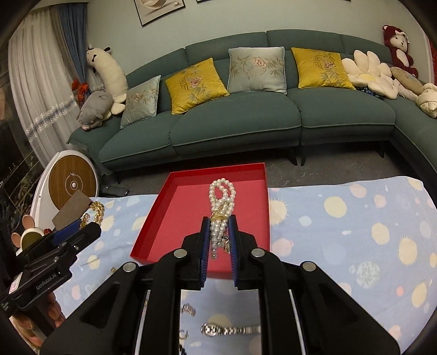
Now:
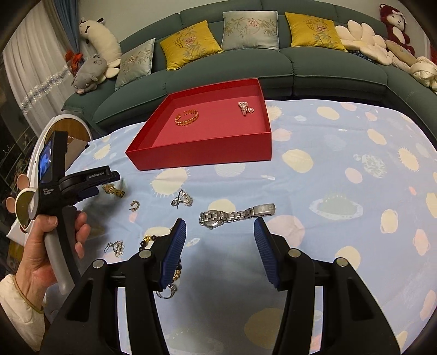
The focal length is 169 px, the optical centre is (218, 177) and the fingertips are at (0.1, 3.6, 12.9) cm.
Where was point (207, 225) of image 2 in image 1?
[207, 334]
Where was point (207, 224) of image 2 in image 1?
[207, 334]
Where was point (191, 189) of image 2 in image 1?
[194, 304]
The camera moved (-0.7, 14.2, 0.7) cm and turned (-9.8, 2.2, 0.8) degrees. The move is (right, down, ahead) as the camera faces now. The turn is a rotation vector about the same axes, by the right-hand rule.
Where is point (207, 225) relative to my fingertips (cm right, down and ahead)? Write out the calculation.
Match in image 1: (207, 334)
Lens distortion: too large to triangulate
Estimated depth ≈ 19.2 cm
Right of the camera ≈ -1.3 cm
Down from the camera ≈ 5.6 cm
Offset = (right, down, depth) − fingertips = (-1.3, 5.6, 19.2) − (0.1, 3.6, 12.9) = (-1.4, 2.0, 6.3) cm
Between the fingers? no
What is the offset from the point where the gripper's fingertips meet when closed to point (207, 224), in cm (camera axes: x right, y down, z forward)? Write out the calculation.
Match in image 1: (207, 334)
Lens distortion: too large to triangulate
Estimated depth ≈ 19.3 cm
Right of the camera ≈ -1.3 cm
Down from the camera ≈ 5.6 cm
Offset = (right, down, depth) − fingertips = (-1.3, 5.6, 19.3) − (0.1, 3.6, 12.9) = (-1.4, 2.0, 6.4) cm
Between the fingers? no
